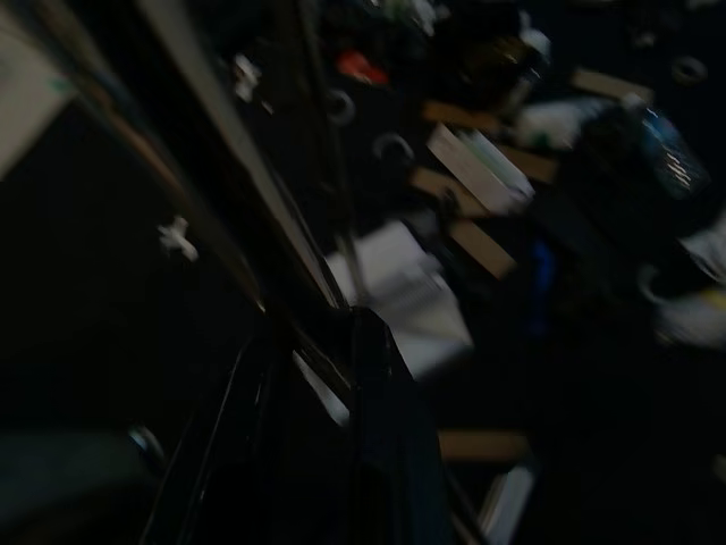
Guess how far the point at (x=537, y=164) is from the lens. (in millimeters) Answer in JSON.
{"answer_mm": 746}
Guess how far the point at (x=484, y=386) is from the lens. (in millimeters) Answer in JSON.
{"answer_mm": 650}
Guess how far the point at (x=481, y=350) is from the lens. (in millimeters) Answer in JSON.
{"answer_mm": 669}
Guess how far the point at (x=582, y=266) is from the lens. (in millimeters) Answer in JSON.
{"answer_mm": 631}
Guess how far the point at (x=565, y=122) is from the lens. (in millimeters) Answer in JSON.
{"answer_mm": 709}
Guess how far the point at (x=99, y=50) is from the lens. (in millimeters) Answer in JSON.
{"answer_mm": 61}
